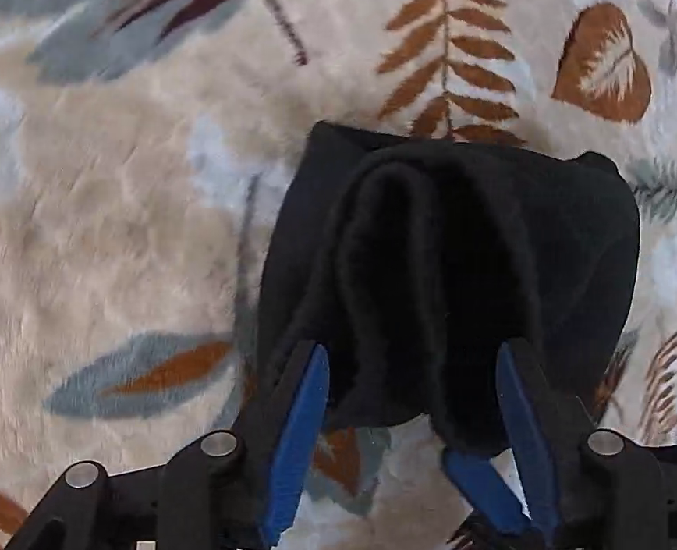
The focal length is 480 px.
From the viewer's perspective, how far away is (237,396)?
0.636 feet

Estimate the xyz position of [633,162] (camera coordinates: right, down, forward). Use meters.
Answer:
(0.245, -0.091, 0.338)

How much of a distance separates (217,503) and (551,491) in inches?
2.05

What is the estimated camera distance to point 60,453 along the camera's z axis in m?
0.154

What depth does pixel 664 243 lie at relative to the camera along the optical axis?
1.255 ft

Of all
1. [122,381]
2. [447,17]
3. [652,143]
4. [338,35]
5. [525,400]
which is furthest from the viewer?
[652,143]

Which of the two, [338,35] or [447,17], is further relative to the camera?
[447,17]

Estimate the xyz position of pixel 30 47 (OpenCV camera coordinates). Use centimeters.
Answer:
(-11.4, -7.5, 13.2)

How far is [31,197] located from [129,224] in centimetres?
3.9

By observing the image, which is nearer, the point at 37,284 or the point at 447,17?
the point at 37,284

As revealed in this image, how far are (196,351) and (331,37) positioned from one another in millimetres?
144

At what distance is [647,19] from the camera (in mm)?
344

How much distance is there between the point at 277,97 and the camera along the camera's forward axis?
18.6 centimetres

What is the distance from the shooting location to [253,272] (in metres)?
0.190

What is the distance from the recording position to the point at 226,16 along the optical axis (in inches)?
6.66

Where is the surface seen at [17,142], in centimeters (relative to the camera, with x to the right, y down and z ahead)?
(-11.4, -4.1, 13.6)

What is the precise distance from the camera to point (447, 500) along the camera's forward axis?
0.263 meters

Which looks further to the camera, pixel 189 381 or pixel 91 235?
pixel 189 381

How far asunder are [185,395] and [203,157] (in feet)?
0.303

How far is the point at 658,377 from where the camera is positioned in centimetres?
40.6

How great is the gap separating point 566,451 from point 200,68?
0.172 meters

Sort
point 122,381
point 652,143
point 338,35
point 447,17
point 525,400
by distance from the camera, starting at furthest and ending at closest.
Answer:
point 652,143
point 447,17
point 338,35
point 122,381
point 525,400

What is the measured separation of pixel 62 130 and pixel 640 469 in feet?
0.608
